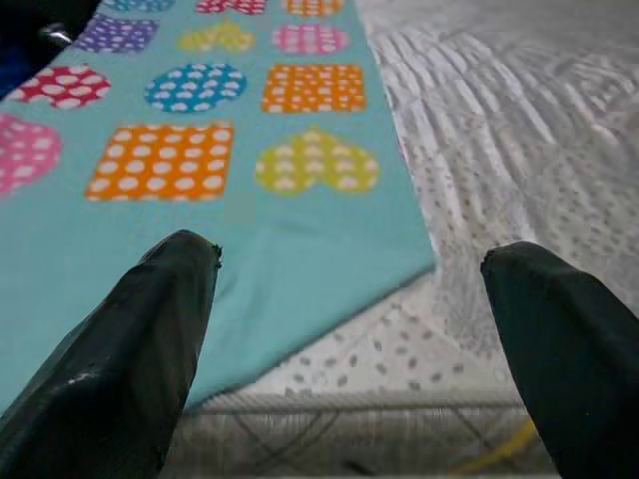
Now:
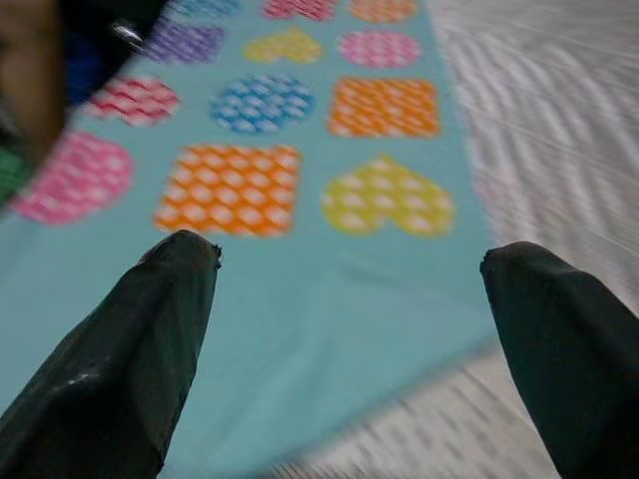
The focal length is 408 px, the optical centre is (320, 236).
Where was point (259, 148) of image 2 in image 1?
[192, 125]
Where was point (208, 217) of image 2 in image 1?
[140, 186]
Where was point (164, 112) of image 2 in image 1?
[95, 96]
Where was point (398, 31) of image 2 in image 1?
[327, 24]
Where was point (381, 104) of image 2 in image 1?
[311, 85]
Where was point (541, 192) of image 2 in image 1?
[457, 153]
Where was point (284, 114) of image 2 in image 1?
[217, 95]
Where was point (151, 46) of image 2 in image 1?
[80, 37]
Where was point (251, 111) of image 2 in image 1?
[184, 93]
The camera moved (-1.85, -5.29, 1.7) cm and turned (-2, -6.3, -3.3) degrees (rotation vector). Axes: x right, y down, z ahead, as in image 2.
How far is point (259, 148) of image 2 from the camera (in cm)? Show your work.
In image 1: (192, 125)
Lens distortion: small
Corrected for the turn = (192, 125) rotated by (2, 6.3, 3.3) degrees = (246, 107)
Parallax in y = 107 - 148 = -41 px
Pixels from centre = 107 - 236 = -129 px
Depth = (focal length · move down - pixels from centre · move ahead) / parallax = (408 · (-5.29) - (-129) · 1.7) / (-41) = (-2158.32 - (-219.3)) / (-41) = -1939.02 / (-41) = 47.3 cm
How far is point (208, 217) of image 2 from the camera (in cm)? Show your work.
In image 1: (140, 186)
Lens distortion: small
Corrected for the turn = (140, 186) rotated by (2, 6.3, 3.3) degrees = (194, 165)
Parallax in y = 165 - 217 = -52 px
Pixels from centre = 165 - 236 = -71 px
Depth = (focal length · move down - pixels from centre · move ahead) / parallax = (408 · (-5.29) - (-71) · 1.7) / (-52) = (-2158.32 - (-120.7)) / (-52) = -2037.62 / (-52) = 39.2 cm
